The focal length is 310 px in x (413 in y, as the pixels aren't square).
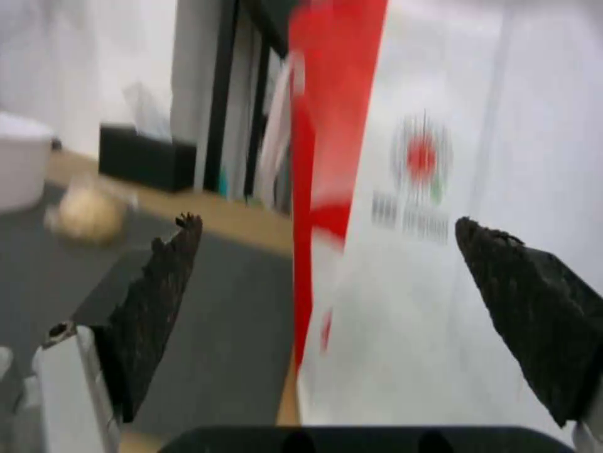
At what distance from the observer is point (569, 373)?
0.076 metres

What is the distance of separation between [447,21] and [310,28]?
0.095 m

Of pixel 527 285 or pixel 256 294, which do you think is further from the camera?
pixel 256 294

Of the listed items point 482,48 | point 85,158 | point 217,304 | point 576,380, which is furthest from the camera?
point 85,158

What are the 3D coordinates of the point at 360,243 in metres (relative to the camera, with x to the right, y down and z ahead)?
(0.045, 0.009, 0.235)

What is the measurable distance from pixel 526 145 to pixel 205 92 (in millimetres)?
980

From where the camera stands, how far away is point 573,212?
20.6 centimetres

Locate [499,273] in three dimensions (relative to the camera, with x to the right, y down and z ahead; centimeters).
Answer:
(6.4, 1.1, 9.9)

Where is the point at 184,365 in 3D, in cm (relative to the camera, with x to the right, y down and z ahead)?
(-11.6, 10.3, 30.3)

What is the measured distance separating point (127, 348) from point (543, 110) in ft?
0.837

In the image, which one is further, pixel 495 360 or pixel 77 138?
pixel 77 138

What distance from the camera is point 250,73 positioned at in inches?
51.07

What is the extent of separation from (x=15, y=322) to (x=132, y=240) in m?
0.210

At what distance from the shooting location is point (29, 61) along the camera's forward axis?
881mm

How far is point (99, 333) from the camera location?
0.071 metres

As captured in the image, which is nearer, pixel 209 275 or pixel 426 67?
pixel 426 67

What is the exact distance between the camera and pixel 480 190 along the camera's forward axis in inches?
8.51

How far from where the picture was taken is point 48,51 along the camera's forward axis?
2.847 ft

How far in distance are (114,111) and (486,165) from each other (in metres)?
0.961

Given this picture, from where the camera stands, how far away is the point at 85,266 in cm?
41.0

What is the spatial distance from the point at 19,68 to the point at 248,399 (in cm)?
108.7

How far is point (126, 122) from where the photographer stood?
0.872 m

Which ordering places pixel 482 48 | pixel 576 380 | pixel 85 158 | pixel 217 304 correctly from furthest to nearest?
pixel 85 158 > pixel 217 304 > pixel 482 48 > pixel 576 380
